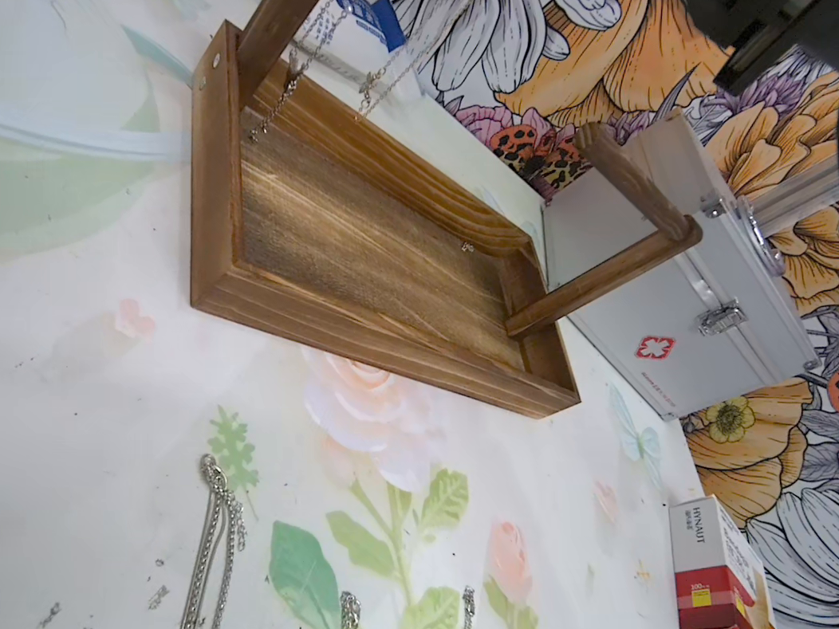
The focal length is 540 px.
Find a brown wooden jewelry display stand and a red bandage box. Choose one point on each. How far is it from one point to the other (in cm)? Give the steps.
Brown wooden jewelry display stand: pixel (348, 253), depth ~ 34.0 cm
Red bandage box: pixel (721, 575), depth ~ 48.3 cm
Difference across the image ~ 40.8 cm
Depth difference = 48.3 - 34.0 = 14.3 cm
Straight-line distance = sqrt(difference across the image**2 + depth difference**2) = sqrt(40.8**2 + 14.3**2) = 43.2 cm
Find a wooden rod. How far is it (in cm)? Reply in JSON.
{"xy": [657, 247], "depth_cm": 37.3}
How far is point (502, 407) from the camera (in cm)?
40.2
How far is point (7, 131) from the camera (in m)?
0.217
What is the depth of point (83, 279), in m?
0.216
